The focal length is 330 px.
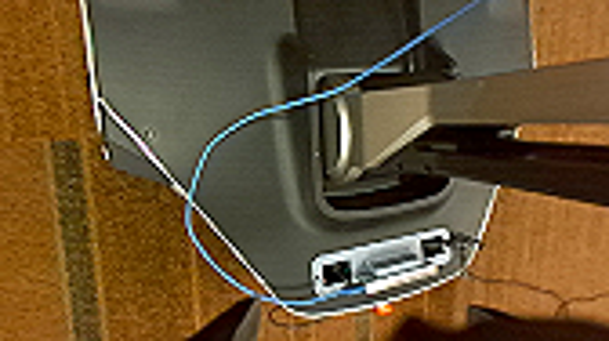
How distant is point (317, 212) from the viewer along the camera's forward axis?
403mm

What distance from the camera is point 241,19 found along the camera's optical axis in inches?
15.00

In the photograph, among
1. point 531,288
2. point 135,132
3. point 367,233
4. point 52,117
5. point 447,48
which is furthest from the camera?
point 531,288

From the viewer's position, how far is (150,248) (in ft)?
2.171

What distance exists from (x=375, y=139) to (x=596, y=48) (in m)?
1.183

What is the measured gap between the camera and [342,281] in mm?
421

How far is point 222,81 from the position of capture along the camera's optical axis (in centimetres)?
37.3

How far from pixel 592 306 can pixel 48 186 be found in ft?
5.522

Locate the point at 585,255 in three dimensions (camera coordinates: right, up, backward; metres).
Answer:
(0.972, -0.295, -1.135)

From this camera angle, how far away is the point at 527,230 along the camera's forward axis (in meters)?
1.027

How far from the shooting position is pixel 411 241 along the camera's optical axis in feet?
1.539

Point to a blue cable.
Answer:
(190,194)

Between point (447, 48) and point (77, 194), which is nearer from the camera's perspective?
point (447, 48)

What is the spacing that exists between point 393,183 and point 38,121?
613 mm

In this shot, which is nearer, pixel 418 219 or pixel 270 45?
pixel 270 45

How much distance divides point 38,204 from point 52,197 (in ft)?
0.084

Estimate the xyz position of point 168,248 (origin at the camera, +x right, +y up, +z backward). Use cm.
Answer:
(-27.8, -16.0, -67.3)

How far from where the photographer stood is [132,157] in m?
0.370
